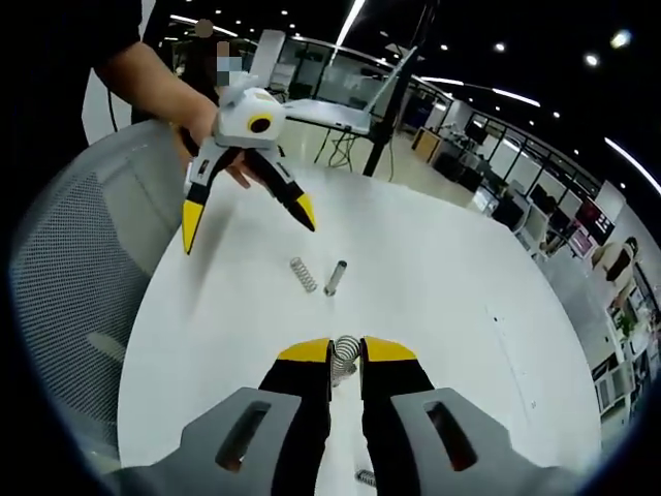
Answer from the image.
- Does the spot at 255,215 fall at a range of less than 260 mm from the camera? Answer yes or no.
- no
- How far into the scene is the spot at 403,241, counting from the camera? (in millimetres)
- 442 mm
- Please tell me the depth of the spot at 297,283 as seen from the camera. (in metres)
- 0.283 m
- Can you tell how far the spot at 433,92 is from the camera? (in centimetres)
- 444.5 cm
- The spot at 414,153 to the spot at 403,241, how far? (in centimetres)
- 494.8 cm
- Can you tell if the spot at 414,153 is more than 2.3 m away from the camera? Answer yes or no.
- yes
